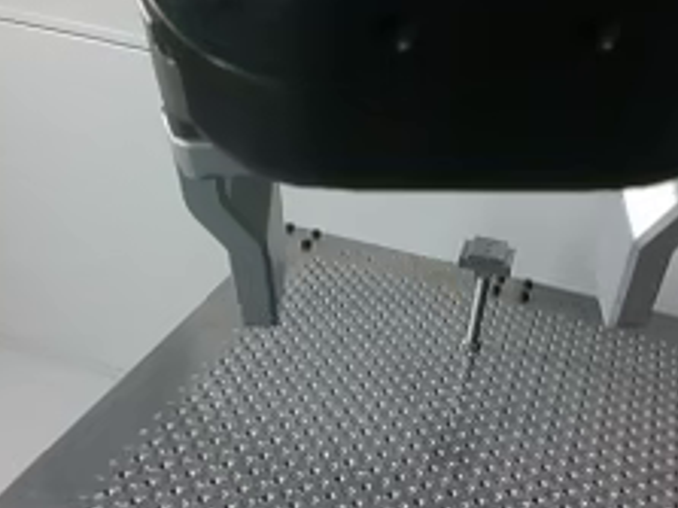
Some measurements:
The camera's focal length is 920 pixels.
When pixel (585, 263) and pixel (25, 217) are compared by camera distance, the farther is pixel (25, 217).
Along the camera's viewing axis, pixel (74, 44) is 1.60 m out.
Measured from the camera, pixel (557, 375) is 0.82 m away.
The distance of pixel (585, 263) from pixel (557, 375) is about 0.65 m.
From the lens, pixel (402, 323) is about 0.87 m away.
